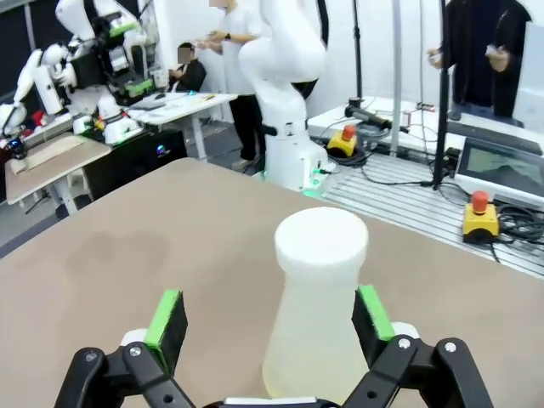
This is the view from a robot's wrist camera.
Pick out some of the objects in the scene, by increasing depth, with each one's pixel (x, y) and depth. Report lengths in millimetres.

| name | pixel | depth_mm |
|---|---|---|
| translucent white plastic bottle | [314, 349] | 172 |
| black computer tower | [147, 152] | 1660 |

